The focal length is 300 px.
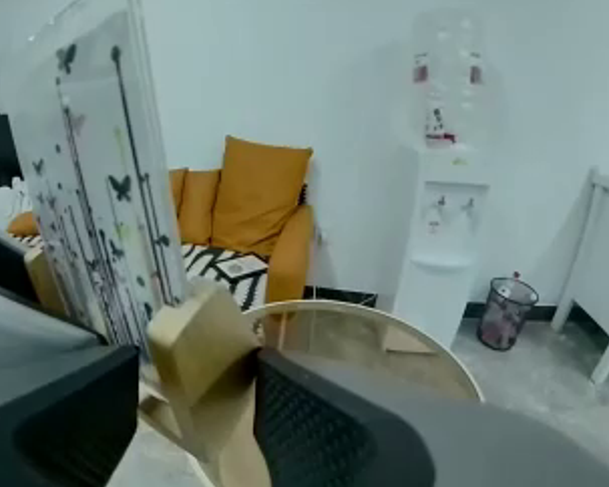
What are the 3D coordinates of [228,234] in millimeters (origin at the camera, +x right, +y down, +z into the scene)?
(-307, -34, 1223)

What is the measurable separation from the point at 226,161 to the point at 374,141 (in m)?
0.64

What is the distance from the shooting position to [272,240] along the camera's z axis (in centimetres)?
121.3

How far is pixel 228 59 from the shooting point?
1171 millimetres

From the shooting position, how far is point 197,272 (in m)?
1.02

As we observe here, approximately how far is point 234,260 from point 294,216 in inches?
11.81

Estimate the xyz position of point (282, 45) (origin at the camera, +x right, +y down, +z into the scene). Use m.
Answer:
(-0.047, -0.828, 1.141)

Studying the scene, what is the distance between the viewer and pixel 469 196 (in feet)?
3.40

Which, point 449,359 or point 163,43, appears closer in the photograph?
point 449,359

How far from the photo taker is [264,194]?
1224mm

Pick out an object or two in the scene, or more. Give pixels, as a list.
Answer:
- panel [97, 174]

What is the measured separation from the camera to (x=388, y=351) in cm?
81.2

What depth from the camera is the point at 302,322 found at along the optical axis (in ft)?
2.81

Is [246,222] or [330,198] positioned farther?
[330,198]

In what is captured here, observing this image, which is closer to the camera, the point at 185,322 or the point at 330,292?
the point at 185,322

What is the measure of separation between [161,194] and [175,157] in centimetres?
145.2

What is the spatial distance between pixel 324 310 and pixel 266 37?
1.10 m

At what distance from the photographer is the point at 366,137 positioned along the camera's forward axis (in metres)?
1.26
